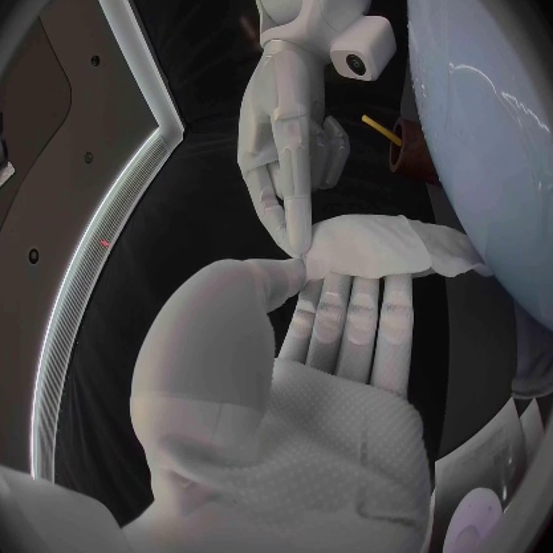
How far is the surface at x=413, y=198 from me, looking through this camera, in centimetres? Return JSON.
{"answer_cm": 56.1}
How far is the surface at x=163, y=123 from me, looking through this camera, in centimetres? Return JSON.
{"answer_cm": 105.4}
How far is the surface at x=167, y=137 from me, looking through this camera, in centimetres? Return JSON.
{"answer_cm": 112.8}
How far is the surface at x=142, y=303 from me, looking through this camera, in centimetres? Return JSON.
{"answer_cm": 75.4}
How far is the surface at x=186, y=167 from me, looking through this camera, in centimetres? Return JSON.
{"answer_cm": 105.7}
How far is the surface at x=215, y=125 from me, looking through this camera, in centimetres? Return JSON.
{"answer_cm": 113.7}
